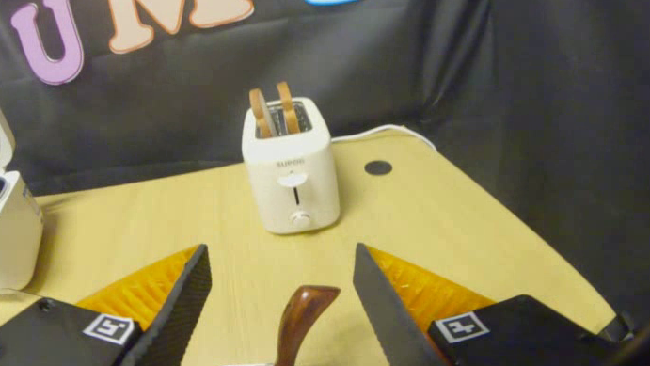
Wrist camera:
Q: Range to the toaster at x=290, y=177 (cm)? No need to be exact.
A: 39 cm.
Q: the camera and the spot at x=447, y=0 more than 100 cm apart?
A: Nope.
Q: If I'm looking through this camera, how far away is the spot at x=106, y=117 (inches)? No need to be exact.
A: 24 in.
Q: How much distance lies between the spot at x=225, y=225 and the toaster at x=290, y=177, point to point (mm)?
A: 179 mm.
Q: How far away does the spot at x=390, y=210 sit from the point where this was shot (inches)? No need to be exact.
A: 19 in.
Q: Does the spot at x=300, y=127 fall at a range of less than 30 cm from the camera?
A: Nope.
